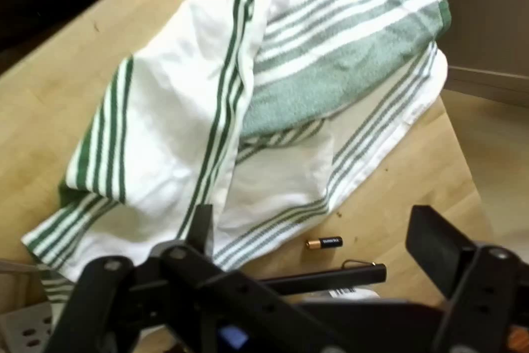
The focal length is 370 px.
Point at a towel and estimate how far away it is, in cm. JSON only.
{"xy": [261, 106], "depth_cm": 35.8}
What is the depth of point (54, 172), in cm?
38.2
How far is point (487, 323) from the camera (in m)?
0.080
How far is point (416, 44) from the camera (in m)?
0.384
